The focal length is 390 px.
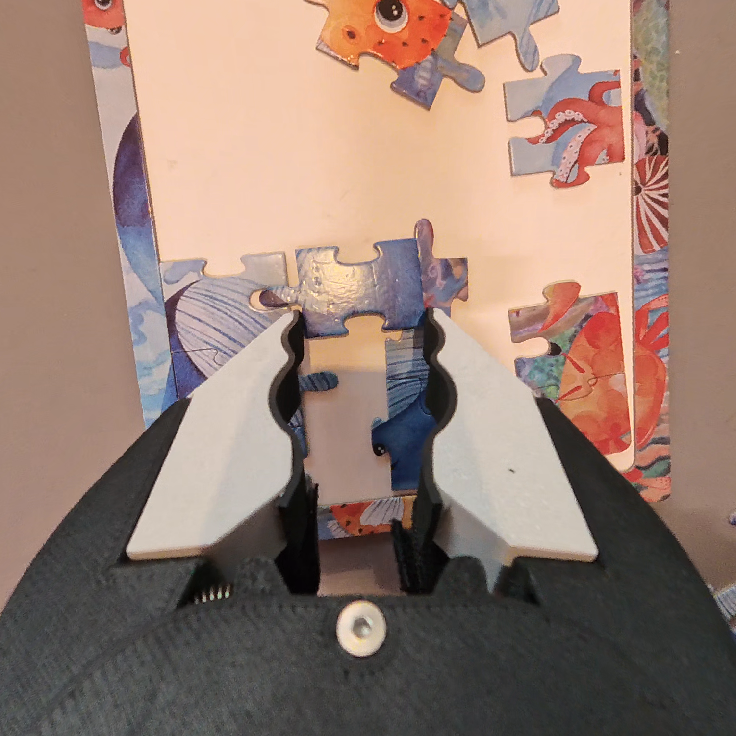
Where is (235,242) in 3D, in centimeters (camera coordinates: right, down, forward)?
(-5.0, -4.8, 14.8)

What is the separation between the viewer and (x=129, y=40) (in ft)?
0.45

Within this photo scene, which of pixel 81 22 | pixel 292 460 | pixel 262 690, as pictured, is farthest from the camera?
pixel 81 22

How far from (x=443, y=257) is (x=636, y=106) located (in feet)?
0.32

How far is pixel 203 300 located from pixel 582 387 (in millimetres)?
158

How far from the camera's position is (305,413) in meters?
0.16

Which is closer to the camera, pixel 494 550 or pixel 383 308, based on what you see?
pixel 494 550

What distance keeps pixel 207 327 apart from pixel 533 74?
159 millimetres

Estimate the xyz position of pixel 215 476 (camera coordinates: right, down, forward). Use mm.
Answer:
(-28, 20, 74)

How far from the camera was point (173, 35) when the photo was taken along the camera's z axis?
0.14m

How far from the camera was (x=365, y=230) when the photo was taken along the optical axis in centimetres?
15.1

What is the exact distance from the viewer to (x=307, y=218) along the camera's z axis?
149 mm

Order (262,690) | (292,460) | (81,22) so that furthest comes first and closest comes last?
(81,22) → (292,460) → (262,690)

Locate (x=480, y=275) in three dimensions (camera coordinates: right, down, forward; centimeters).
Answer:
(4.5, -3.7, 15.8)

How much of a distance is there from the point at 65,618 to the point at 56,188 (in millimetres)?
149

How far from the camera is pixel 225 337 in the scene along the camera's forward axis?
0.15 meters

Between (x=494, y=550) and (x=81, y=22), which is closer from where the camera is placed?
(x=494, y=550)

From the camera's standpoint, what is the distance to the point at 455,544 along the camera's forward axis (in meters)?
0.07

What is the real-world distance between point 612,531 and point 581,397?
0.379 feet

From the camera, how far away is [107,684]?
0.149 feet

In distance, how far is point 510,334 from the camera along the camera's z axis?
16.2 centimetres

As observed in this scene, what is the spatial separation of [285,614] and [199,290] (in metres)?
0.13

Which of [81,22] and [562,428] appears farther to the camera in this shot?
[81,22]
